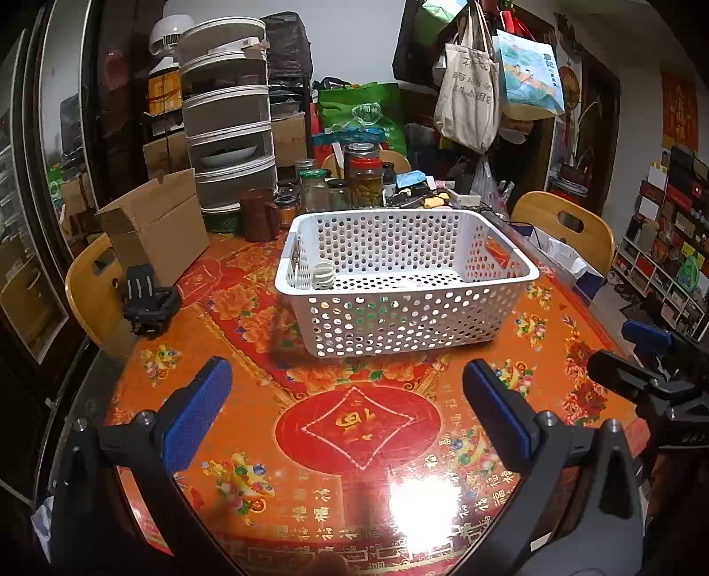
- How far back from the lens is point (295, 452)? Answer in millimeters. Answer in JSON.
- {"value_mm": 238}
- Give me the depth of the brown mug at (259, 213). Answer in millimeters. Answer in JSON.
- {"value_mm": 581}
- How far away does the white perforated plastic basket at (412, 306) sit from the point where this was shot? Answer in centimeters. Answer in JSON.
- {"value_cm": 26.9}
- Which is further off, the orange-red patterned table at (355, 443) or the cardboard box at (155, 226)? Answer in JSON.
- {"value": "cardboard box"}
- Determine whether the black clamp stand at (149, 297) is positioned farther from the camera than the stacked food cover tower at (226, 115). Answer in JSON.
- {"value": false}
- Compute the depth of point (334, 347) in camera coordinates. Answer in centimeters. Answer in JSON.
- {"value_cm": 31.3}
